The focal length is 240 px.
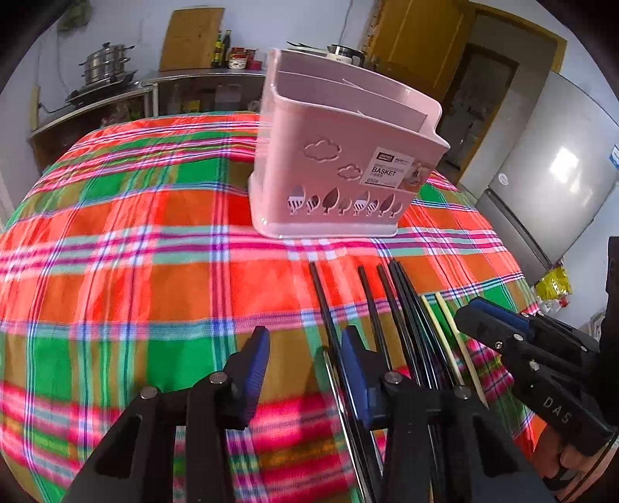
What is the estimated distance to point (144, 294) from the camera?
130 millimetres

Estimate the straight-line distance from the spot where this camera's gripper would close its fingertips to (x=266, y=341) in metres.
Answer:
0.03

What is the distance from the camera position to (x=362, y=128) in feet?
0.42

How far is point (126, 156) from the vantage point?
0.21m

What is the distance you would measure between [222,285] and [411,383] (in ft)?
0.41

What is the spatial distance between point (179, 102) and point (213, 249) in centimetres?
139.0

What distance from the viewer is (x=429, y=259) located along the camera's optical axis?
0.22m

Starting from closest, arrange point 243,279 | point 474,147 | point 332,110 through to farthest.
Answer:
1. point 332,110
2. point 243,279
3. point 474,147

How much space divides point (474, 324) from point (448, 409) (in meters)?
0.09

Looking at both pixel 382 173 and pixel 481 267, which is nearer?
pixel 382 173

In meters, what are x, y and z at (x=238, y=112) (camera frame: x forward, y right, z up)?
(0.390, -0.139, 0.320)

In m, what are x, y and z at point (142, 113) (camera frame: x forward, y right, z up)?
(0.720, -0.763, 0.730)

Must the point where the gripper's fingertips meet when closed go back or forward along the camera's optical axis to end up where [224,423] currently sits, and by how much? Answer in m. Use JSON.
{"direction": "back", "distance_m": 0.069}

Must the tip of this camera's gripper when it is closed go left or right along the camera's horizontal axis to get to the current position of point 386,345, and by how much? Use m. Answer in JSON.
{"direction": "right", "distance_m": 0.055}

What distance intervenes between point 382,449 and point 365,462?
14 millimetres

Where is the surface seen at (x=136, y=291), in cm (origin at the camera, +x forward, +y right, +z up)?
(12.9, -11.4, -1.4)

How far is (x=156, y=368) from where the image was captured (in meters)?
0.11

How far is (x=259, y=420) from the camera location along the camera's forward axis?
107mm

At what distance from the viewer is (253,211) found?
20.1cm

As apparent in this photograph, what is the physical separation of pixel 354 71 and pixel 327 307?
0.701 feet

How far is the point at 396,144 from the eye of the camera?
142 millimetres

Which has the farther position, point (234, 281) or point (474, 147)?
point (474, 147)

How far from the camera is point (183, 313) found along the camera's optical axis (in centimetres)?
13.2

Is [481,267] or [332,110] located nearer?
[332,110]

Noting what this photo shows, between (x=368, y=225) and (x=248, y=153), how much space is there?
0.16 m

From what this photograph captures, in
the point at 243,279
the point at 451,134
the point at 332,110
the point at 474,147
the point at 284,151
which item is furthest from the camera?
the point at 451,134

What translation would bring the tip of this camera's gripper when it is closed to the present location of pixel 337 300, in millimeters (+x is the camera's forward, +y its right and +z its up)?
(35, 22, 14)
